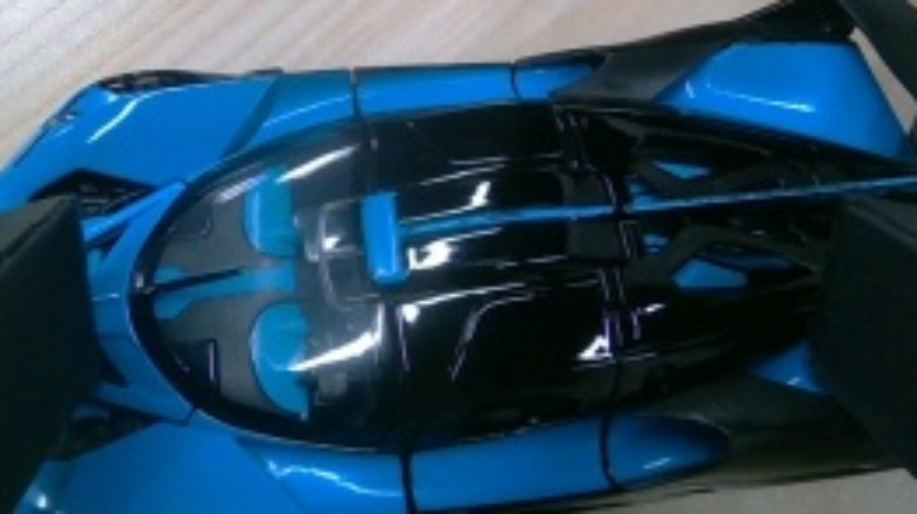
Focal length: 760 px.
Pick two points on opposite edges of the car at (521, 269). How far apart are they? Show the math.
Real size ~ 5.9 cm
Edges: (493, 63), (554, 513)
Size in the image = sqrt((554 - 493)**2 + (513 - 63)**2) = 454 px
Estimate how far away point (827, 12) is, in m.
0.11
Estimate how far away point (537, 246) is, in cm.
8.8
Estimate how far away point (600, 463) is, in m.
0.09
